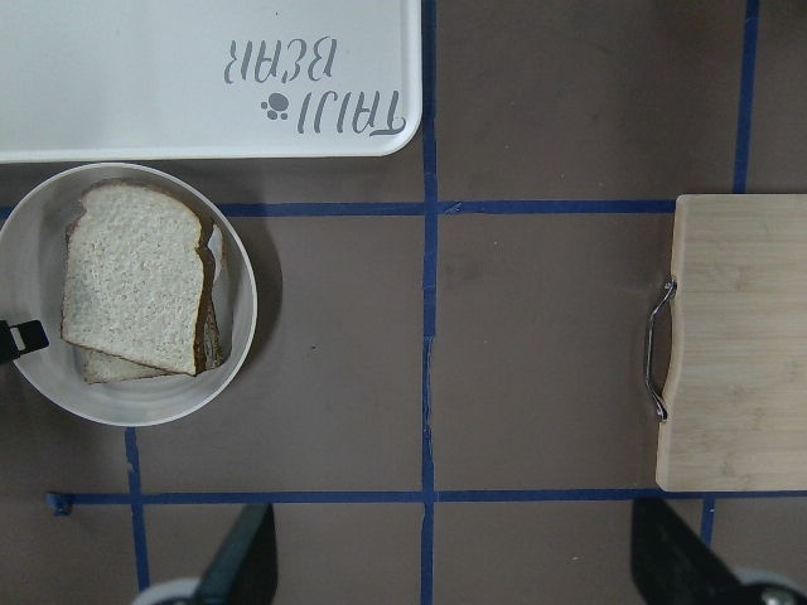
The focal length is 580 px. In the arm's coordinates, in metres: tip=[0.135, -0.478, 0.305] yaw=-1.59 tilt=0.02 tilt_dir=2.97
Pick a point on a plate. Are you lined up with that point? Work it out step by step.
Plate: pixel (32, 233)
Spot straight below the gripper: (423, 332)
Error right in the image ≈ -0.295 m
Error up in the image ≈ 0.083 m
Image right, in the arm's axes = (cos(yaw), sin(yaw)) = (cos(-1.59), sin(-1.59)) = (-0.019, -1.000)
Image up, in the arm's axes = (-sin(yaw), cos(yaw)) = (1.000, -0.019)
Move = error right × image right + error up × image up = -0.295 × (-0.019, -1.000) + 0.083 × (1.000, -0.019) = (0.089, 0.293) m
Target = tip + move = (0.135, -0.478) + (0.089, 0.293) = (0.224, -0.185) m
Length of the move = √(0.089² + 0.293²) = 0.306 m
Lined up (within 0.02 m)? 0.306 ≥ 0.02, so no
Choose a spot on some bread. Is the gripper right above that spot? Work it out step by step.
Bread: pixel (139, 277)
Spot straight below the gripper: (423, 332)
Error right in the image ≈ -0.204 m
Error up in the image ≈ 0.050 m
Image right, in the arm's axes = (cos(yaw), sin(yaw)) = (cos(-1.59), sin(-1.59)) = (-0.019, -1.000)
Image up, in the arm's axes = (-sin(yaw), cos(yaw)) = (1.000, -0.019)
Move = error right × image right + error up × image up = -0.204 × (-0.019, -1.000) + 0.050 × (1.000, -0.019) = (0.054, 0.203) m
Target = tip + move = (0.135, -0.478) + (0.054, 0.203) = (0.189, -0.275) m
Length of the move = √(0.054² + 0.203²) = 0.210 m
Lined up (within 0.02 m)? 0.210 ≥ 0.02, so no
